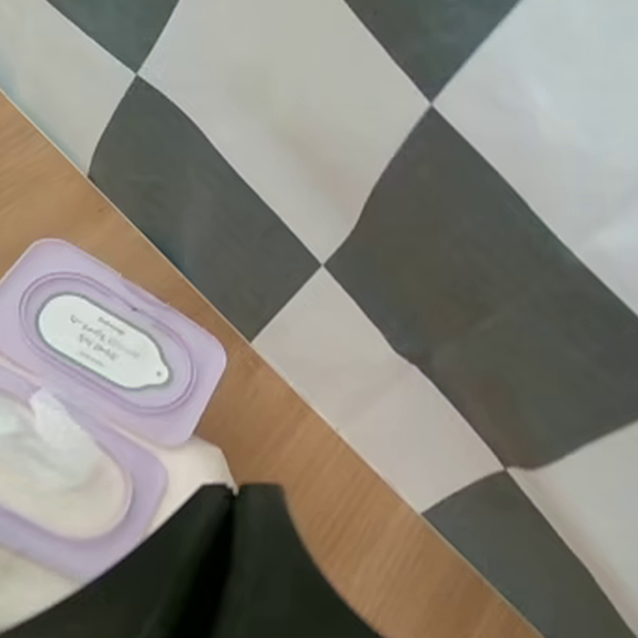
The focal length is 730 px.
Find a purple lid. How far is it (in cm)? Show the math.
Pixel: (105, 344)
Edges: (2, 278), (202, 408)
Size in the image = sqrt((202 - 2)**2 + (408 - 278)**2) = 239 px
Physical size ~ 11.1 cm
Depth = focal length * physical size / size in the image = 730 * 11.1 / 239 = 33.9 cm
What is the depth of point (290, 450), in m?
0.45
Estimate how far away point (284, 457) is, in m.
0.44
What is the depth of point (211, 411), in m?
0.43
